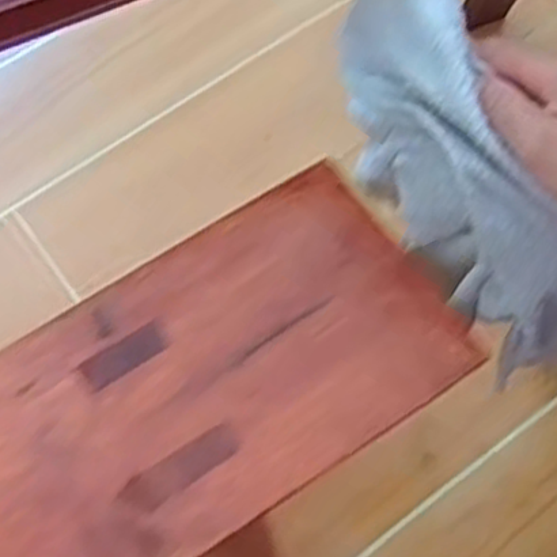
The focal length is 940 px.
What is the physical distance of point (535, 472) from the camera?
0.789 metres

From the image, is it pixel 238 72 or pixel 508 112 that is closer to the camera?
pixel 508 112

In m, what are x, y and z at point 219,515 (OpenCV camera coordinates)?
(-0.029, 0.114, 0.453)

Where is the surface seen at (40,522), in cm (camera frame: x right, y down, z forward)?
(-11.5, 11.7, 44.9)

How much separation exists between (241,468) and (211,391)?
3.9cm

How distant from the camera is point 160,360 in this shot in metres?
0.470

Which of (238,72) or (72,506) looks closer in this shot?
(72,506)

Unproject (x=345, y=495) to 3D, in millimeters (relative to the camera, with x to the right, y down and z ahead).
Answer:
(55, 178, 783)

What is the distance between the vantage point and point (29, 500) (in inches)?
17.77

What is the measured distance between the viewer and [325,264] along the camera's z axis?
49.7 centimetres

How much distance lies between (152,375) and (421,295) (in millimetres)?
146

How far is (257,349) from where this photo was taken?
1.569 feet

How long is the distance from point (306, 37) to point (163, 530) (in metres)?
0.529

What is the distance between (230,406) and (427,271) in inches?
5.75

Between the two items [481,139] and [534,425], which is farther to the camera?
[534,425]

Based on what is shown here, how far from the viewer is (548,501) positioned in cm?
78.2

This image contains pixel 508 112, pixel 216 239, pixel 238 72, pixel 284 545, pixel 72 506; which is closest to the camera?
pixel 508 112

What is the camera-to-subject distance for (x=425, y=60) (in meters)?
0.420

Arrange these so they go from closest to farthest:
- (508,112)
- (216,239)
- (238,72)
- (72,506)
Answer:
1. (508,112)
2. (72,506)
3. (216,239)
4. (238,72)

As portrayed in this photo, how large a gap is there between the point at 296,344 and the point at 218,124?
19.10 inches

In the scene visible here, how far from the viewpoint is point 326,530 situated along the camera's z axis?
2.528 feet

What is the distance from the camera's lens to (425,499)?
0.791 meters

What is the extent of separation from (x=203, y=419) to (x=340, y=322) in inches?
3.43
